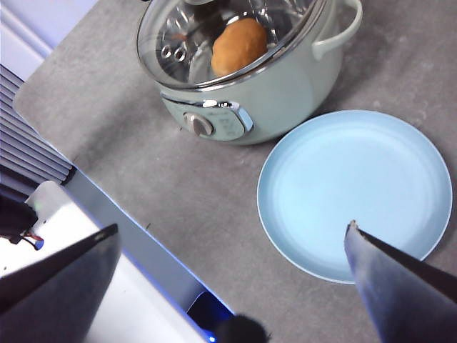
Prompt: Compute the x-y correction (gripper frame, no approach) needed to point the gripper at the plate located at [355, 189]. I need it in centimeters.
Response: Right by 13.9 cm / down by 8.2 cm

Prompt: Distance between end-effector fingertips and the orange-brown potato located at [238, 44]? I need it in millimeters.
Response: ~315 mm

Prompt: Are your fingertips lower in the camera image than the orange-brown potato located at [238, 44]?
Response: Yes

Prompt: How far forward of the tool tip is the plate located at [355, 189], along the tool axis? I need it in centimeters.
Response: ~22.2 cm

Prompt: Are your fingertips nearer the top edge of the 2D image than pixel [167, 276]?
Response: Yes

